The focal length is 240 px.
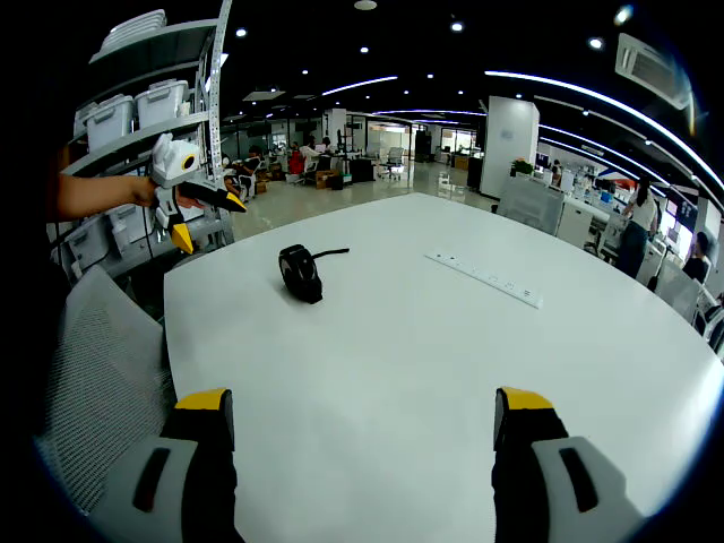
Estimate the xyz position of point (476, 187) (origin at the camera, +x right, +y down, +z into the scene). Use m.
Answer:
(2.620, -2.192, 4.940)

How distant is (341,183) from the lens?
176.18 inches

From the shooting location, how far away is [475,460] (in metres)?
0.181

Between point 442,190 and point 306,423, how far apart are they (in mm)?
4891

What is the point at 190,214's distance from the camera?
3.247ft

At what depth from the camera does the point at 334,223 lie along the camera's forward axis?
2.464 feet

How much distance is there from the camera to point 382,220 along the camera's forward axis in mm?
779

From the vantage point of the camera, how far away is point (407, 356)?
0.314 meters

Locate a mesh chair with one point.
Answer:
(85,362)

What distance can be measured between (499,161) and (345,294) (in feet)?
17.667

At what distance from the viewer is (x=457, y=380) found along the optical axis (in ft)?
0.907

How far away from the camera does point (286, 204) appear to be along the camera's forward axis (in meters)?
3.600

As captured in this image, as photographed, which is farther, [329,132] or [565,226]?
[329,132]

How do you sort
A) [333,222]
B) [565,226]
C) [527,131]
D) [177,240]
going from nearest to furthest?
[177,240] < [333,222] < [565,226] < [527,131]

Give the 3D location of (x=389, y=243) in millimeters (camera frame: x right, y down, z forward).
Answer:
(62, -94, 620)

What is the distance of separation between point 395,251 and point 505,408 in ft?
1.689

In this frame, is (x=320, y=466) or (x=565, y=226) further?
(x=565, y=226)

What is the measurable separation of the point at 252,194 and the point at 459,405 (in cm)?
470.5
